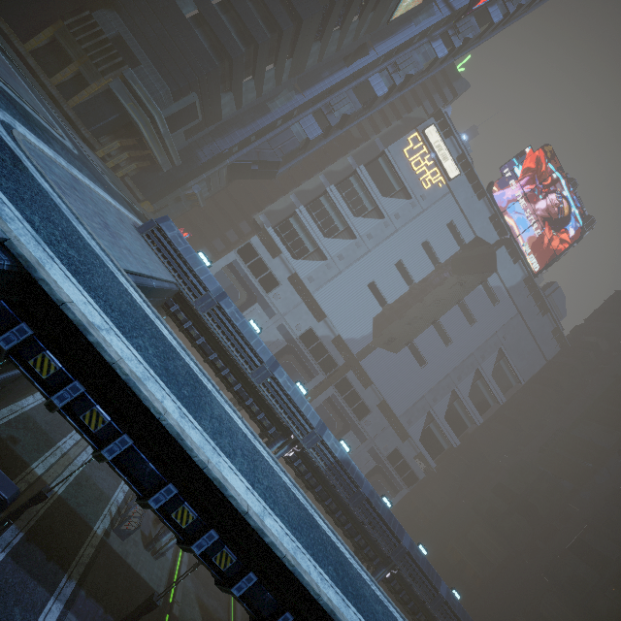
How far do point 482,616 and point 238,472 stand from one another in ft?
180

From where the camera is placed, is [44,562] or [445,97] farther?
[445,97]

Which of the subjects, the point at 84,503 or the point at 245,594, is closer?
the point at 245,594

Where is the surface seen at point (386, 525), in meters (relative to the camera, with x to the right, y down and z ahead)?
(5.88, 16.59, 23.97)

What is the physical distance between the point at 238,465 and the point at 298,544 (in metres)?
2.36

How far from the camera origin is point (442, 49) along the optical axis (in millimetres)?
46250

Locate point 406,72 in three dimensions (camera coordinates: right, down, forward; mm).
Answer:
(13813, -34428, 44875)

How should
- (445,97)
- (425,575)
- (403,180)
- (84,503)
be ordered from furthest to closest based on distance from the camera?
(445,97) > (403,180) > (425,575) > (84,503)

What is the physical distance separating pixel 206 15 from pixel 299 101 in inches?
540

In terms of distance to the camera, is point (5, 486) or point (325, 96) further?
point (325, 96)

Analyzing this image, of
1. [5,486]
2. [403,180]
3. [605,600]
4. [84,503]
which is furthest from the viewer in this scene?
[403,180]

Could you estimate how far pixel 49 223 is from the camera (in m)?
6.85

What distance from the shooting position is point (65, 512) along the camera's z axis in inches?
674

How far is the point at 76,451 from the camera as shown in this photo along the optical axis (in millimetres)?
20625

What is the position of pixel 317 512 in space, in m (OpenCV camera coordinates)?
(0.27, 7.40, 11.36)

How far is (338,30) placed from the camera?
35250 millimetres

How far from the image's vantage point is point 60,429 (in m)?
20.8

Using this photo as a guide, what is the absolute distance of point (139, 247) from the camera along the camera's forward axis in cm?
1535

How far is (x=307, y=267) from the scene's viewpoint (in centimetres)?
4784

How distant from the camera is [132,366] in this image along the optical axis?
5859mm

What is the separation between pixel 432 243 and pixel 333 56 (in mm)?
30424

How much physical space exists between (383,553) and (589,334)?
68.8 meters

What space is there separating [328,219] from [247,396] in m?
34.9
